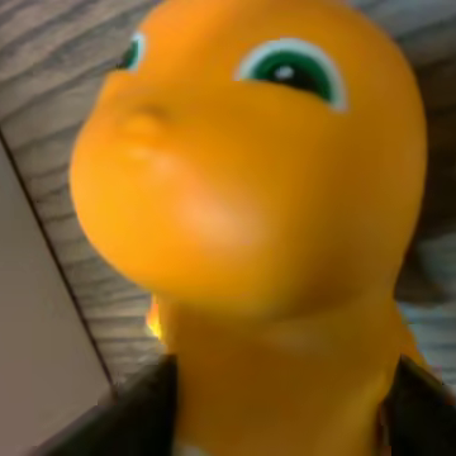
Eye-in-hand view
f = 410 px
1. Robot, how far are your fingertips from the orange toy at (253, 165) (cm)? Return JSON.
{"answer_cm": 5.5}
